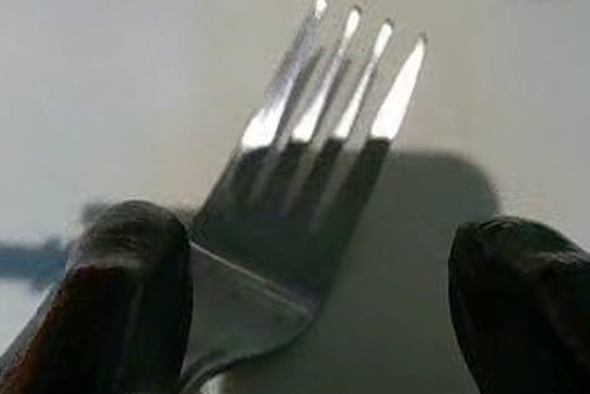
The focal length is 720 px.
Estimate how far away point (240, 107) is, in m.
0.141
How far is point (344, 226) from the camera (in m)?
0.128
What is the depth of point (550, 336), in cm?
7.3
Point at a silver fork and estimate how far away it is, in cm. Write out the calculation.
Pixel: (273, 228)
Endpoints: (217, 184), (347, 240)
Apparent size = sqrt((347 - 217)^2 + (240 - 184)^2) = 142 px
Physical size: about 2.5 cm
Distance from the camera = focal length * physical size / apparent size = 720 * 2.5 / 142 = 12.7 cm
